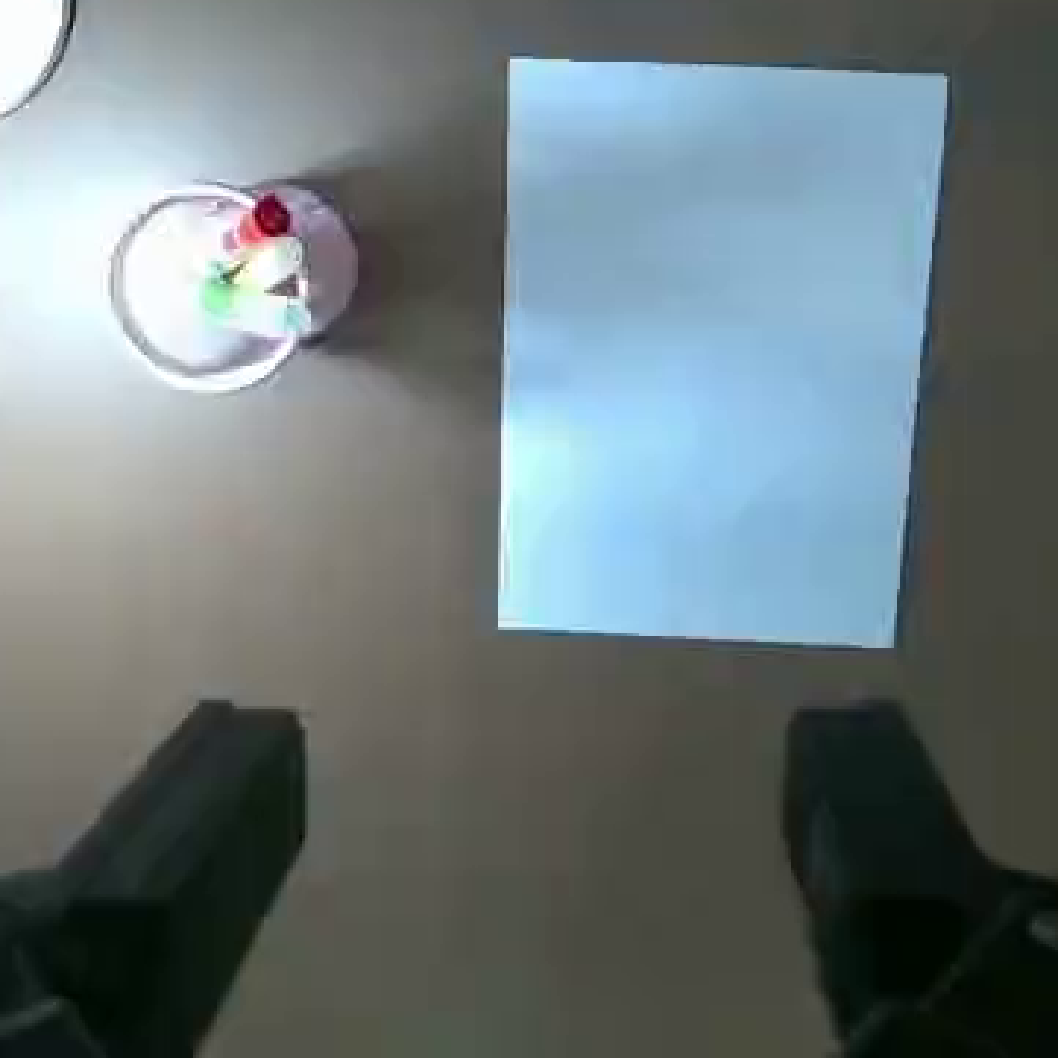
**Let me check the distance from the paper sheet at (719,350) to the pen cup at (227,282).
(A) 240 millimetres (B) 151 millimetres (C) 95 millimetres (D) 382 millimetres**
(A)

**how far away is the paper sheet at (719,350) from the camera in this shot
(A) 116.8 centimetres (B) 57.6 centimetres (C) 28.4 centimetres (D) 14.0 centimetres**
(B)

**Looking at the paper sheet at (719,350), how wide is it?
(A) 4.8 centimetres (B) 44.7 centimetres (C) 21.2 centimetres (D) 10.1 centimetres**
(C)

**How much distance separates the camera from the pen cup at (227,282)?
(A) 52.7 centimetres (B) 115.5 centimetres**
(A)

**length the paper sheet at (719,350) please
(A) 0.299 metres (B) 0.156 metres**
(A)

